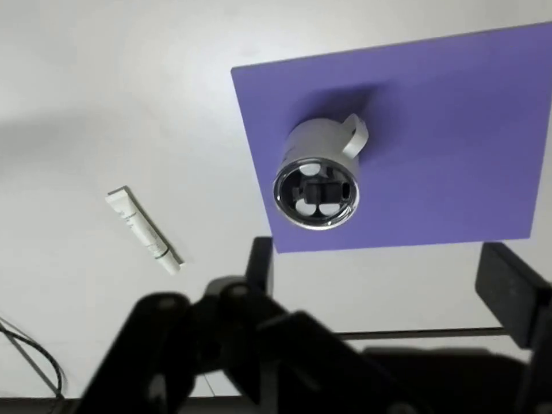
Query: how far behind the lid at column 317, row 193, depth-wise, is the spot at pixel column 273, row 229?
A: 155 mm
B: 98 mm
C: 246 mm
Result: A
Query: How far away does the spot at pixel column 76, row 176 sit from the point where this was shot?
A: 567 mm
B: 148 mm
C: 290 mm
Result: A
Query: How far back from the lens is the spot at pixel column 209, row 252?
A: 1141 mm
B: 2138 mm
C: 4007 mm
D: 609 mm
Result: D
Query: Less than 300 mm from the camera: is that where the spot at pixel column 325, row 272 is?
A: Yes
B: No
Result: B
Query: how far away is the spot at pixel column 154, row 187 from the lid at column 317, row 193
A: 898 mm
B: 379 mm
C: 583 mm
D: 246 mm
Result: D
